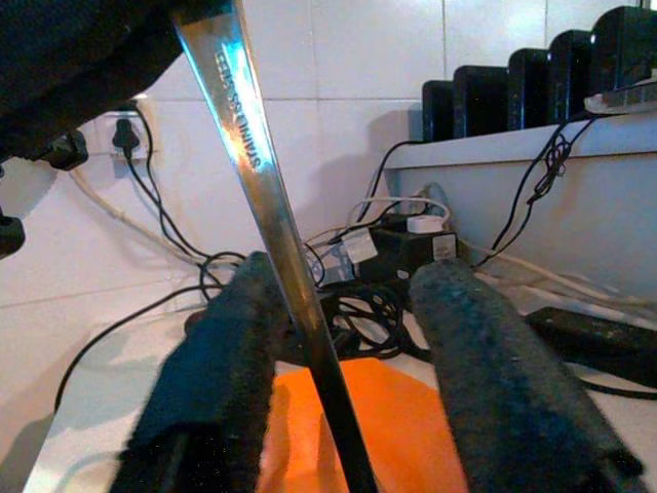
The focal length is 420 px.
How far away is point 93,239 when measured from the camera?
0.598m

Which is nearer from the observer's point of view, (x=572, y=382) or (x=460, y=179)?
(x=572, y=382)

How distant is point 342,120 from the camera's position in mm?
726

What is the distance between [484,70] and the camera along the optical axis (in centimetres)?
61.2

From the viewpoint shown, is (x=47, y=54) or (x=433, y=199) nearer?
(x=47, y=54)

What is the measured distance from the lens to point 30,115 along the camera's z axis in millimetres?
84

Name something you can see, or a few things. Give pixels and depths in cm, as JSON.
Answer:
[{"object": "utensil", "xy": [262, 194], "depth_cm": 8.2}]

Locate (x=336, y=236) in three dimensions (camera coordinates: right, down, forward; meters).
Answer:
(0.025, -0.014, 0.727)

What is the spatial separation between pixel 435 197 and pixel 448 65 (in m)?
0.301

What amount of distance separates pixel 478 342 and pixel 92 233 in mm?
636

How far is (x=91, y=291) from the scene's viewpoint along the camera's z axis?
1.998 ft

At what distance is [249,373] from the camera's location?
0.066 m

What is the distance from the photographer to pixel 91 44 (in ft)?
0.247

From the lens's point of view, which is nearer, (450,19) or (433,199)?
(433,199)

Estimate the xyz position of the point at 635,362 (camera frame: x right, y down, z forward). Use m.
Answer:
(0.278, 0.103, 0.358)

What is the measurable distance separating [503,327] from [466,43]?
859mm

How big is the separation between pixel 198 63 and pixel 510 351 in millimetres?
74

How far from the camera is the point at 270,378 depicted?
0.073m
